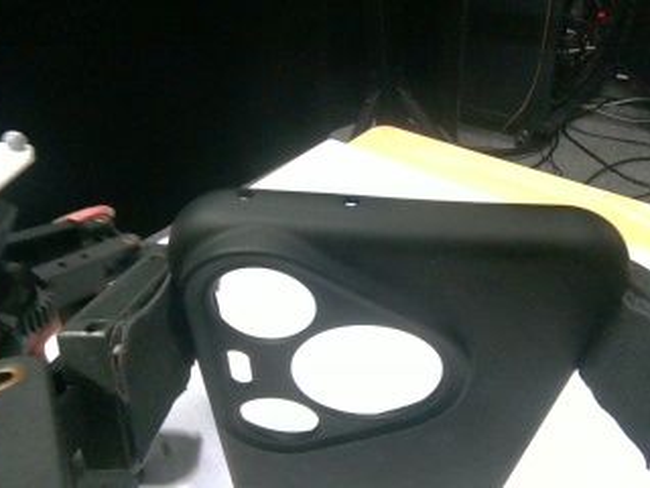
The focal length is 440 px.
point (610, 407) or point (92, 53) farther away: point (92, 53)
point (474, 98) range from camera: 1.58m
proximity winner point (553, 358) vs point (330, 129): point (553, 358)
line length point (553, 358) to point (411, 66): 1.53m
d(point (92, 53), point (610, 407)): 1.00m
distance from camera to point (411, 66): 1.46m
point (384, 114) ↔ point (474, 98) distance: 0.33m
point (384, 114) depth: 1.56m
